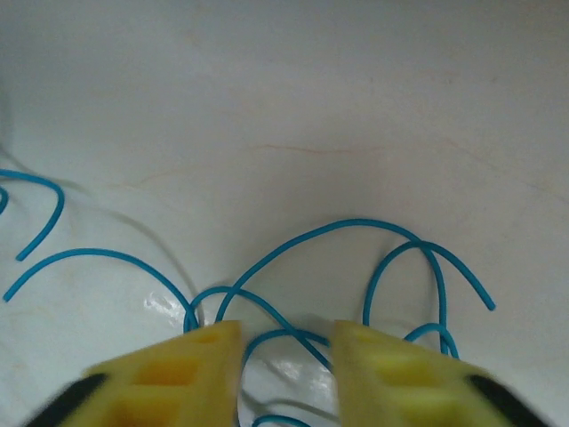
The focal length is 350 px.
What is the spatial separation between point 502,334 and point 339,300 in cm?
4.7

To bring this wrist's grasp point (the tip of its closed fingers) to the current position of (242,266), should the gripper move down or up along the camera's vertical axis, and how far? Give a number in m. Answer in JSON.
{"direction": "up", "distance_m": 0.018}

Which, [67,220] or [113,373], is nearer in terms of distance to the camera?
[113,373]

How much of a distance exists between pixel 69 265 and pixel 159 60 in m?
0.070

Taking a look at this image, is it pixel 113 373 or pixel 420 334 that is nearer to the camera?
pixel 113 373

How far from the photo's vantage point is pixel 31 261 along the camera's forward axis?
0.113 meters

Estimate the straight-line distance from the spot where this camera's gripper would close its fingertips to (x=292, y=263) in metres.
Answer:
0.021

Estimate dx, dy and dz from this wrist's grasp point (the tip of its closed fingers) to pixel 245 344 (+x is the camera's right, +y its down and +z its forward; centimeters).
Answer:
(-1.3, 0.7, 1.4)

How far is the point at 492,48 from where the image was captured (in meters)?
0.090

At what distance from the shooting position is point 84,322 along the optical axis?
11.3 centimetres

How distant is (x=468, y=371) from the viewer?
0.066 m

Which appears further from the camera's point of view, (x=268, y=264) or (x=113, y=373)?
(x=268, y=264)

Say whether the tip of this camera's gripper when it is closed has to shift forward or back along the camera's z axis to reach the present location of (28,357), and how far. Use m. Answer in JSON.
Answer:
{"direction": "forward", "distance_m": 0.023}

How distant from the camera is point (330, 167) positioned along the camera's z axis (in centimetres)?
9.9

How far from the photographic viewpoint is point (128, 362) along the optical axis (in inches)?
2.71

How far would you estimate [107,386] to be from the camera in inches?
2.39

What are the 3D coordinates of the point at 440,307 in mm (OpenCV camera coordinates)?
(45, 27, 100)

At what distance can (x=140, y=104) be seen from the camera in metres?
0.102

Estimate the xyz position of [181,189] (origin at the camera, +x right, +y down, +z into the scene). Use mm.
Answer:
(-30, -7, 104)

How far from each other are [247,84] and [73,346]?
0.333ft

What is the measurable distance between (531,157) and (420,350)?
6.1cm

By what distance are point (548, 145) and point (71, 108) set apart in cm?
13.6

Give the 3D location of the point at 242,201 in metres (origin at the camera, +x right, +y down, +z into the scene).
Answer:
(-0.012, -0.004, 0.103)

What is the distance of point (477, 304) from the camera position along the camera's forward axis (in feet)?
0.325

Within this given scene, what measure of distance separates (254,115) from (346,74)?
2.8 cm
